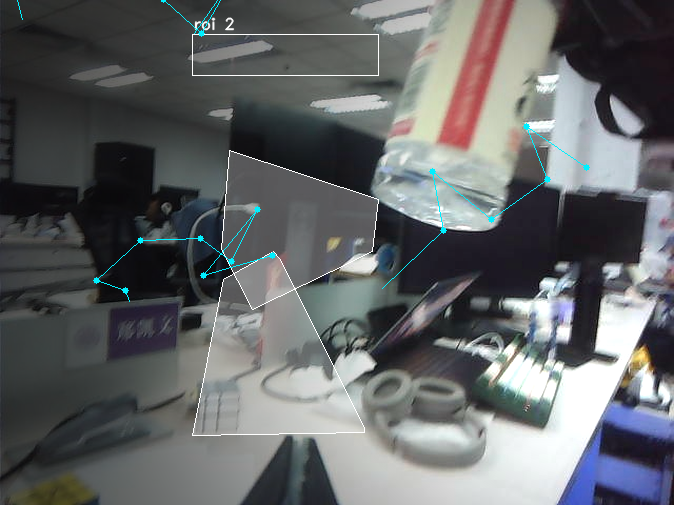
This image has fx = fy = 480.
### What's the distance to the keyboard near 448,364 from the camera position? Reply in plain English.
That's 40.2 inches.

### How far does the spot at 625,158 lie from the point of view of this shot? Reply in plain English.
Its depth is about 127.9 inches.

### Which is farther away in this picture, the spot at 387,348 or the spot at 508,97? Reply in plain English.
The spot at 387,348 is further away.

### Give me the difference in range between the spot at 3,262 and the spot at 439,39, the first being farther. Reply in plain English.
Depth difference is 125.0 inches.

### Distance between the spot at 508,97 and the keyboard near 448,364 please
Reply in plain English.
Looks like 34.4 inches.

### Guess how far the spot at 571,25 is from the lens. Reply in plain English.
The spot at 571,25 sits about 12.1 inches away.

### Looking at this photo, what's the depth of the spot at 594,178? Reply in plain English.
The depth is 131.0 inches.

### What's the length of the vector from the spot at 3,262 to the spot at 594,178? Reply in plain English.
They're about 165.1 inches apart.

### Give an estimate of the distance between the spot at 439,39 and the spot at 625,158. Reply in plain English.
Looks like 140.9 inches.

